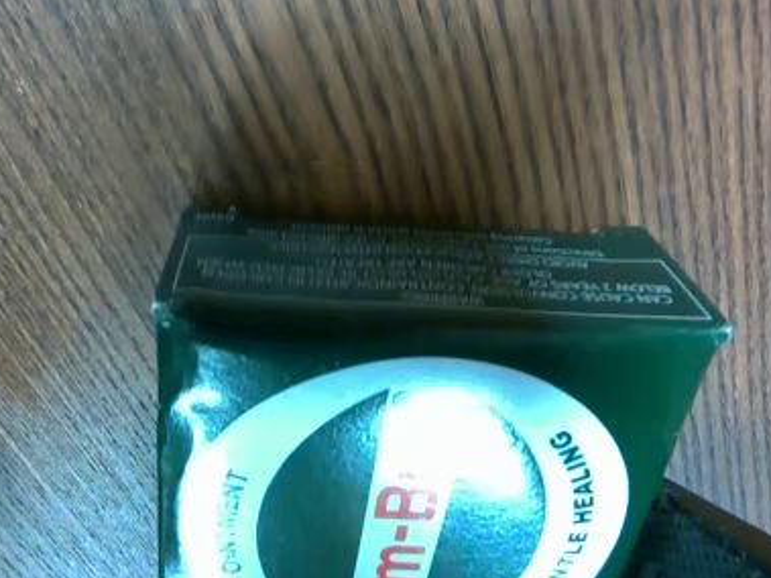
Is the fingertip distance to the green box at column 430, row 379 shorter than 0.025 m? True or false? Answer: False
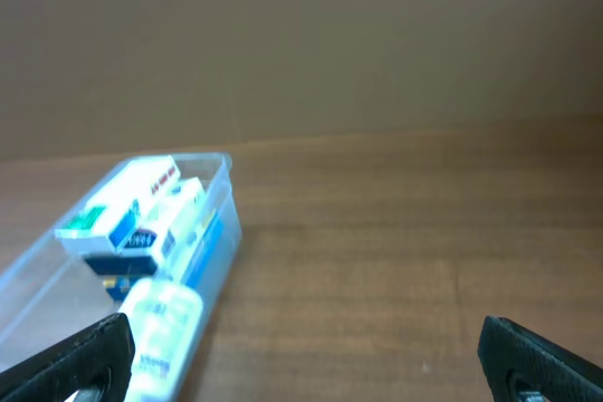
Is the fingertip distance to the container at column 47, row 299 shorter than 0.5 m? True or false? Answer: True
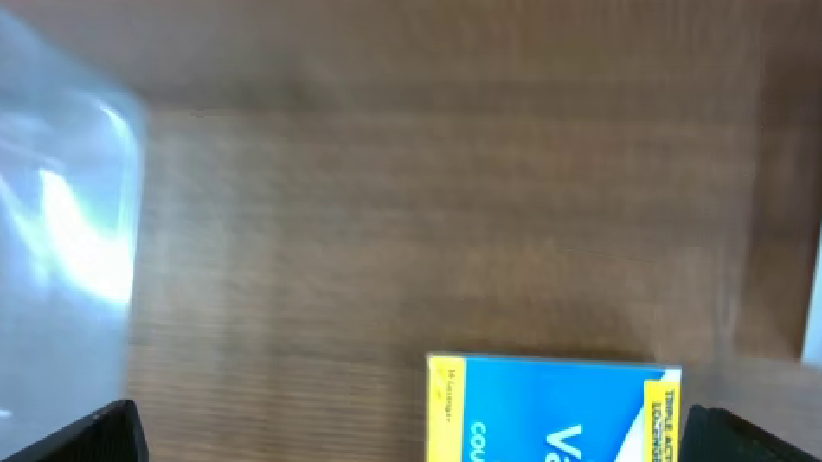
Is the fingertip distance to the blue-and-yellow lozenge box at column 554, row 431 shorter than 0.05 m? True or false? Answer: False
